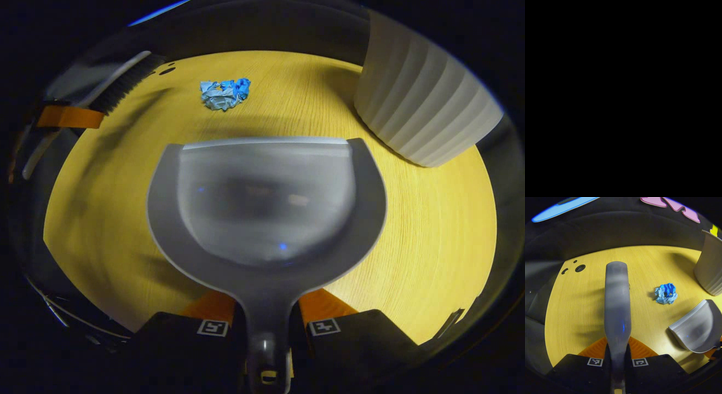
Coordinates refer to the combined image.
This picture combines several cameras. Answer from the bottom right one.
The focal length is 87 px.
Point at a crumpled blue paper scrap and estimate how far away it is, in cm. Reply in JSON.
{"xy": [666, 293], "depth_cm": 22.3}
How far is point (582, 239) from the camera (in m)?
0.280
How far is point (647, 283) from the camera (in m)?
0.269
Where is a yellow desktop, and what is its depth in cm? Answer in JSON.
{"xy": [575, 312], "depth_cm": 24.5}
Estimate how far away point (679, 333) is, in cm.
16.8
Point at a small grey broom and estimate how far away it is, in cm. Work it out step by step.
Location: (616, 301)
Edges: (604, 327), (631, 327)
Size in the image = 631 − 604 = 27 px
Physical size ≈ 3.4 cm
Depth = focal length × physical size ÷ size in the image = 87 × 3.4 ÷ 27 = 11.0 cm
